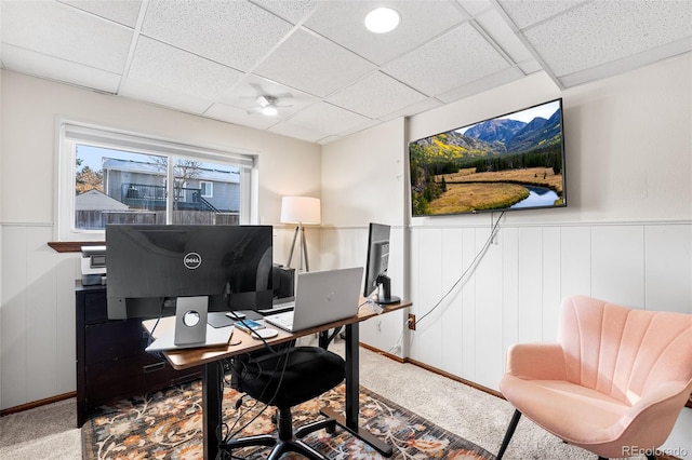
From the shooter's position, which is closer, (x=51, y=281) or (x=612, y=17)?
(x=612, y=17)

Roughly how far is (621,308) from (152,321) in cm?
251

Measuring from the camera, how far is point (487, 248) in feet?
8.20

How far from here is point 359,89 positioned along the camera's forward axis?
249 cm

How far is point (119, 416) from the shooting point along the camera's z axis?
7.02ft

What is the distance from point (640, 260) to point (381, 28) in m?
1.99

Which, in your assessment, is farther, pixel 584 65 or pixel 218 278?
pixel 584 65

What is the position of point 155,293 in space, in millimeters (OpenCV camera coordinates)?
(-762, 252, 1271)

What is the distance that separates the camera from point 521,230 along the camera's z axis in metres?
2.33

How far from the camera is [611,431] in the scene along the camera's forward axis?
4.05ft

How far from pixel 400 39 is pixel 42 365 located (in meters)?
3.33

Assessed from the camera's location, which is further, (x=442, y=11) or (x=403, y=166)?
(x=403, y=166)

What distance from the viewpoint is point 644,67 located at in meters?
1.85

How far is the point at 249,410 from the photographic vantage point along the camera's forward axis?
7.19ft

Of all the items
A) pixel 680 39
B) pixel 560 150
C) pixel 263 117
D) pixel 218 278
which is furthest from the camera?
pixel 263 117

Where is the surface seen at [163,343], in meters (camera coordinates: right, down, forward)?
(-0.72, 0.45, 1.26)

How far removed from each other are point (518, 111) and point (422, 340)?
6.70 feet

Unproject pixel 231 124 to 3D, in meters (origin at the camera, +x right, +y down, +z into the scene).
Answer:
(-1.19, -1.10, 3.31)

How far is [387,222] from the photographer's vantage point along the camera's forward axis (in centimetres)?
322

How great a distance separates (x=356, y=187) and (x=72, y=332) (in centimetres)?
278

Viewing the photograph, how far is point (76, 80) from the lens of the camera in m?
2.37

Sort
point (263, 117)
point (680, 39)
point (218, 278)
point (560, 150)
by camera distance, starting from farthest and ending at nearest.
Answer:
point (263, 117)
point (560, 150)
point (680, 39)
point (218, 278)

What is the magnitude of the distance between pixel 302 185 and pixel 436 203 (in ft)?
5.69
